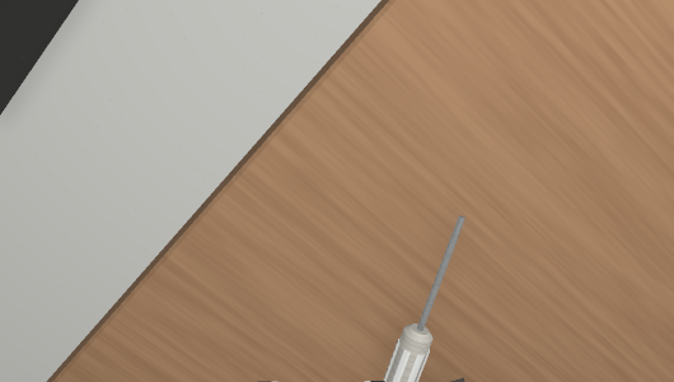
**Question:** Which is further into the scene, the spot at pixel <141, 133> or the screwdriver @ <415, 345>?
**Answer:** The spot at pixel <141, 133>

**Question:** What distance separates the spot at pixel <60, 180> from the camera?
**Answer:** ~1213 mm

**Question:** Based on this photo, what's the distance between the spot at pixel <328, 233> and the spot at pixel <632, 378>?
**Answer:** ~188 mm

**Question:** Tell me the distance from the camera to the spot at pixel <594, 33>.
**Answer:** ~257 mm

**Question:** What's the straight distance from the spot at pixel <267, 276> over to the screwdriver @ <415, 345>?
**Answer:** ~82 mm

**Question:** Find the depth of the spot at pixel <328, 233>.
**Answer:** ~286 mm

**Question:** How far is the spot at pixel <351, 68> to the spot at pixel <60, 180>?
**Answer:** ~1125 mm

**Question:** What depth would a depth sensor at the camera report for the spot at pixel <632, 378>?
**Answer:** ~321 mm

